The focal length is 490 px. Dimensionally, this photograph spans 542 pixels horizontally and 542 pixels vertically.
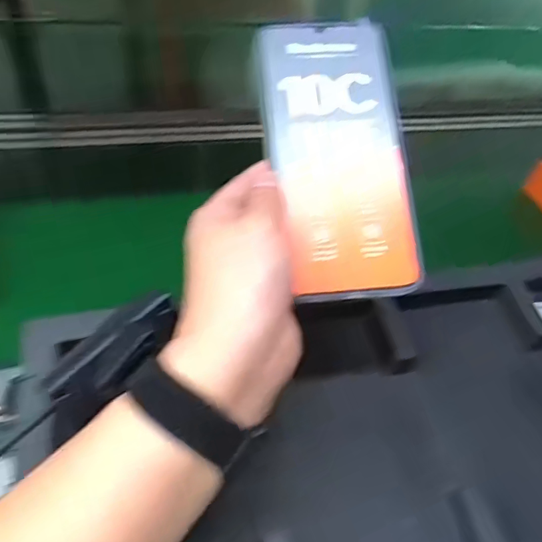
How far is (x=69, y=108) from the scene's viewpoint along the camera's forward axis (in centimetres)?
128.7

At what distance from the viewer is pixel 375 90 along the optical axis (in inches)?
11.91

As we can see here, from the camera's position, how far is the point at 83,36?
119.7 centimetres

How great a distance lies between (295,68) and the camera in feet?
0.988

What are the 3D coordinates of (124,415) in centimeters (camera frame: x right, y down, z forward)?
(-5.9, 5.8, 19.7)

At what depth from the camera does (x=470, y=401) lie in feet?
1.161

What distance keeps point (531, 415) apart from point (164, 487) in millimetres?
282

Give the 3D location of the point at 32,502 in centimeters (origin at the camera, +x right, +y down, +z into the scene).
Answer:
(-8.9, 8.7, 18.5)

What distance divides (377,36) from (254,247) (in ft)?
0.594

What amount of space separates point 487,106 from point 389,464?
1481 millimetres

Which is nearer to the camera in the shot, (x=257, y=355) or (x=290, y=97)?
(x=257, y=355)

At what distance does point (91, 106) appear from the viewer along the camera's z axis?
4.249 feet

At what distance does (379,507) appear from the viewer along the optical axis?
294 millimetres

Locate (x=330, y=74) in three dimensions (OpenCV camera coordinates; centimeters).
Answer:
(3.7, -12.2, 30.5)

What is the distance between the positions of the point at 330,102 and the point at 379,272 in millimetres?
109

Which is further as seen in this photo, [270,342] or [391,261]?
[391,261]

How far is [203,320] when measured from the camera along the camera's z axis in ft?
0.690

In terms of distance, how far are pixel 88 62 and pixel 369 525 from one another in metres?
1.274

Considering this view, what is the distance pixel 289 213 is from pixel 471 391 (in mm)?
197

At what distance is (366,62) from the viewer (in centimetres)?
30.7

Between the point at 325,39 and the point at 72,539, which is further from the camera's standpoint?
the point at 325,39

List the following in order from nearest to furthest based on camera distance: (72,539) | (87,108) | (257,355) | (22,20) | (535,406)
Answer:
1. (72,539)
2. (257,355)
3. (535,406)
4. (22,20)
5. (87,108)

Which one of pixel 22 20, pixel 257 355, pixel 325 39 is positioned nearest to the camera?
pixel 257 355
